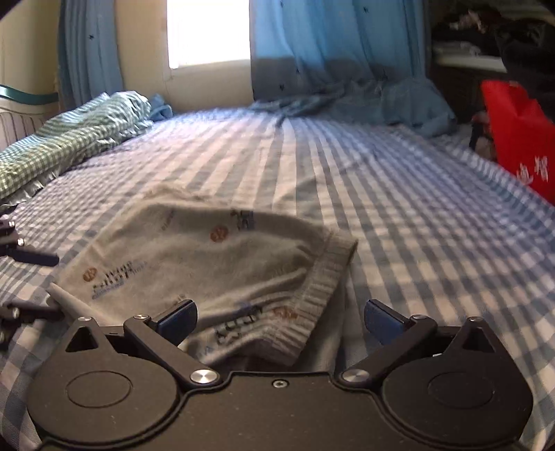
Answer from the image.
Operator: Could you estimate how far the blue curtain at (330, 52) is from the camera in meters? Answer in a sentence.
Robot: That's 1.068m.
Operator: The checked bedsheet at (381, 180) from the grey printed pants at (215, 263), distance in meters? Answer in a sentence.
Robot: My estimate is 0.333m.
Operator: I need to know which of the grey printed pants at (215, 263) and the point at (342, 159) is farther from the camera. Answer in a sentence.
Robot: The point at (342, 159) is the more distant one.
